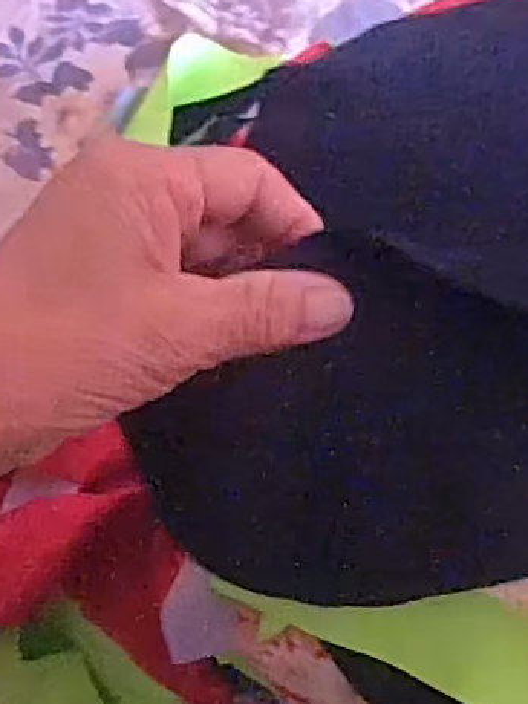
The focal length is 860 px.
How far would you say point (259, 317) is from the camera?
9.30 inches

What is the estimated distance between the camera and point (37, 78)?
766 mm

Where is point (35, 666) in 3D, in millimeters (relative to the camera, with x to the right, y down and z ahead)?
(-141, 195, 502)

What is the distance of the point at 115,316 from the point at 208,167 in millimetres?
52

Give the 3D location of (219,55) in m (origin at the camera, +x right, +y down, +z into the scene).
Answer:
(-0.035, -0.222, 0.716)

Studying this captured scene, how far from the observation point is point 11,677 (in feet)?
1.61

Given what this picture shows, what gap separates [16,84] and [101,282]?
0.60 meters

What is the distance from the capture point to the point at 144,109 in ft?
2.28

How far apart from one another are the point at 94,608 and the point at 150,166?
372 millimetres

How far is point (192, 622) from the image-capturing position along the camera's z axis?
0.31 meters

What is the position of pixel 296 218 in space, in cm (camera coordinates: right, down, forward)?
(0.9, -3.7, 26.0)

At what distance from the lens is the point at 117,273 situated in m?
0.22

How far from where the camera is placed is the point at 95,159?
0.759 feet

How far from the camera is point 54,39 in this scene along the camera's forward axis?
2.560ft

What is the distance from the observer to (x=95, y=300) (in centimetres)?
21.7

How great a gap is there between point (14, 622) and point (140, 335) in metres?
0.35
